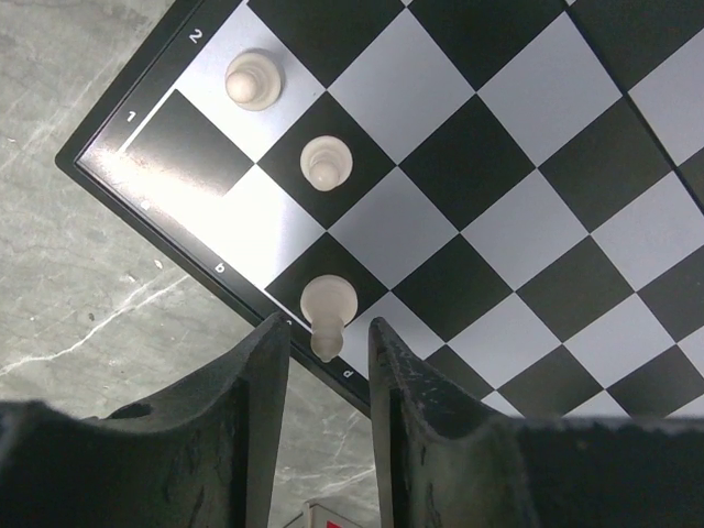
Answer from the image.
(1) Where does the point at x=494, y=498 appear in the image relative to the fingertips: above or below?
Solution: In the image, the point at x=494, y=498 is below the fingertips.
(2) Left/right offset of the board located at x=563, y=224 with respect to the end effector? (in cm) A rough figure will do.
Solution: In the left-right direction, the board located at x=563, y=224 is displaced from the claw by 8 cm right.
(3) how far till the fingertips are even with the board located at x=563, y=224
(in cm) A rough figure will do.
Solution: The fingertips would come level with the board located at x=563, y=224 after a forward move of 3 cm.
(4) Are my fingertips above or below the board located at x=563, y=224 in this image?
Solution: In the image, the fingertips are below the board located at x=563, y=224.
